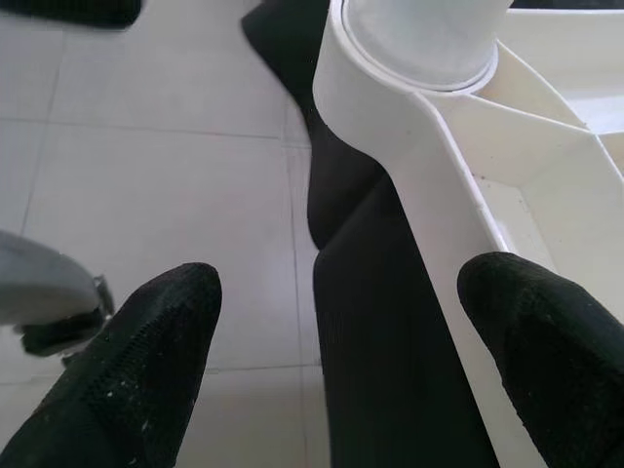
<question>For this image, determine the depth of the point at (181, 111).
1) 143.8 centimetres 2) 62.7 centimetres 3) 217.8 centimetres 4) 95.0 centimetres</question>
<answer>4) 95.0 centimetres</answer>
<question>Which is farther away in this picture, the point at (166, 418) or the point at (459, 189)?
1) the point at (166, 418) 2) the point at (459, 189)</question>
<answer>2) the point at (459, 189)</answer>
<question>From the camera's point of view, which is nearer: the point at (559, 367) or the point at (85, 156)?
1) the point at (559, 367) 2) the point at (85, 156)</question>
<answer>1) the point at (559, 367)</answer>
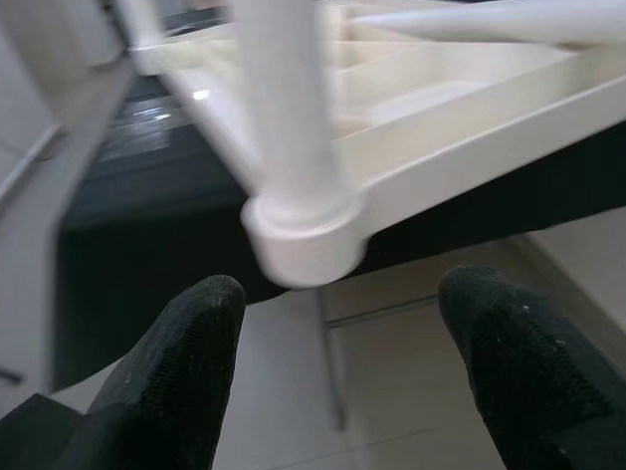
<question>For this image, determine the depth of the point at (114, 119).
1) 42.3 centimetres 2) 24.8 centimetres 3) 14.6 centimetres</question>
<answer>1) 42.3 centimetres</answer>
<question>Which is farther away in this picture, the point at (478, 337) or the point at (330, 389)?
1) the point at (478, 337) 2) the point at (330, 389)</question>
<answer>2) the point at (330, 389)</answer>
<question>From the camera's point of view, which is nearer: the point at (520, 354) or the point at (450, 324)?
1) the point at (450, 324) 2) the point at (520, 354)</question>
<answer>2) the point at (520, 354)</answer>
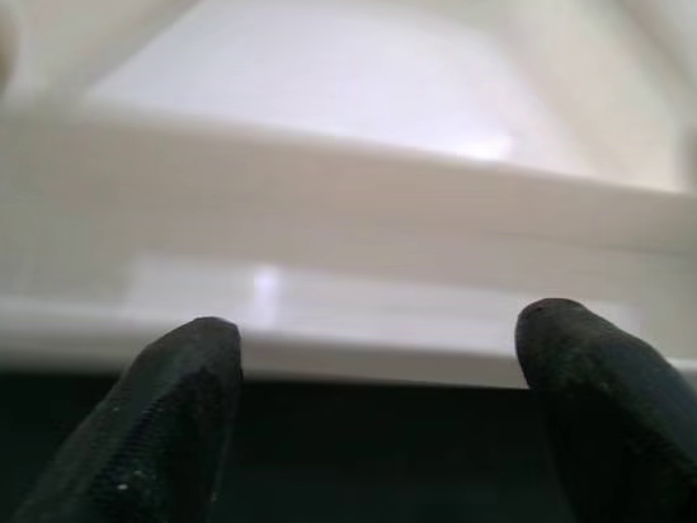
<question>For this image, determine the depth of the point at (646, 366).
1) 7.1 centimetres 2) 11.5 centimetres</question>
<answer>1) 7.1 centimetres</answer>
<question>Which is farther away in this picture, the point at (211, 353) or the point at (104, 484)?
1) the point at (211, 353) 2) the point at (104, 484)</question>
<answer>1) the point at (211, 353)</answer>
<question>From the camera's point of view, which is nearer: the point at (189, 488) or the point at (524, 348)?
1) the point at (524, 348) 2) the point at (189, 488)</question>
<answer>2) the point at (189, 488)</answer>
